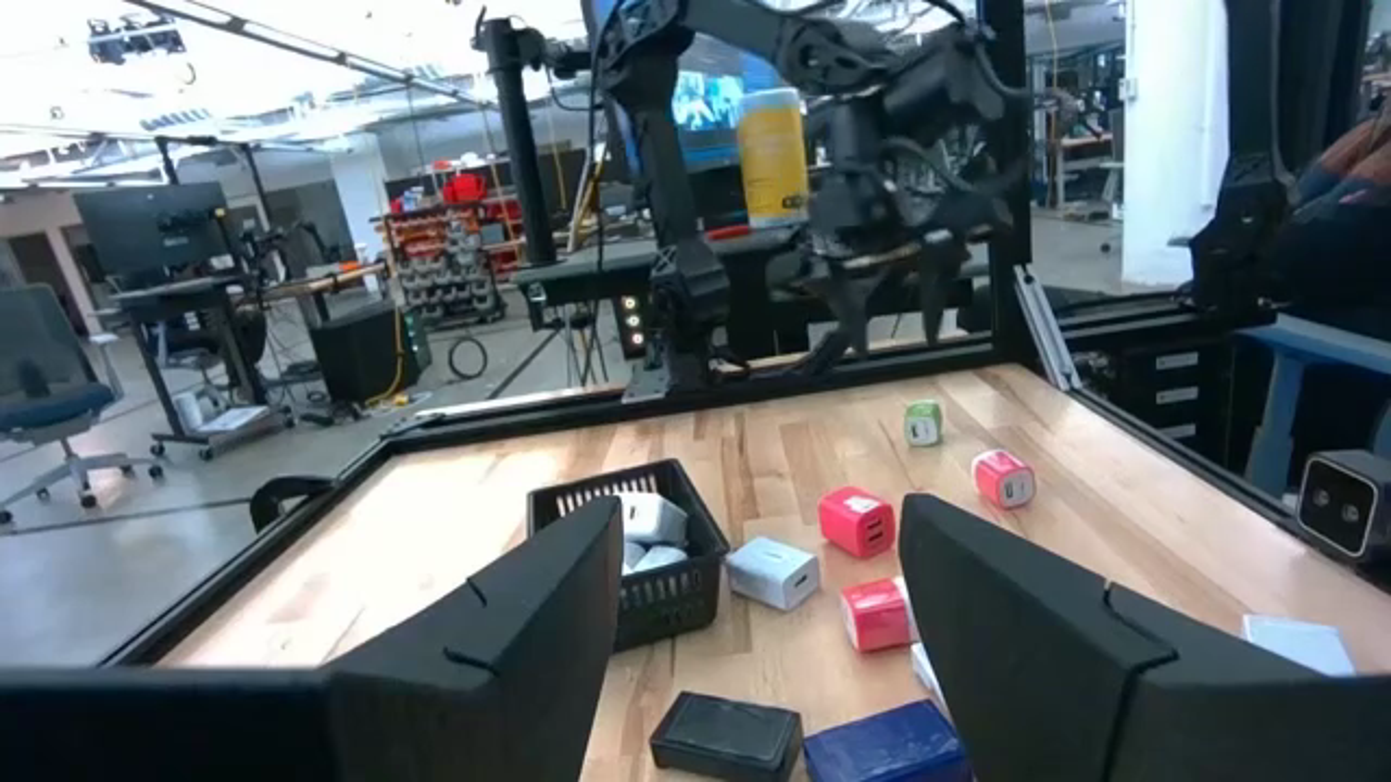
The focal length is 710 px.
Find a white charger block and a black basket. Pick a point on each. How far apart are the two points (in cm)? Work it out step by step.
White charger block: at (774, 572), depth ≈ 41.7 cm
Black basket: at (668, 596), depth ≈ 39.2 cm
Gap across the image ≈ 6.2 cm
Depth gap = 41.7 - 39.2 = 2.5 cm
Straight-line distance = √(gap across the image² + depth gap²) = √(6.2² + 2.5²) = 6.7 cm
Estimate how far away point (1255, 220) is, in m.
0.723
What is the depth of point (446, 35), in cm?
430.2
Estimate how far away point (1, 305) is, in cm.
266.1
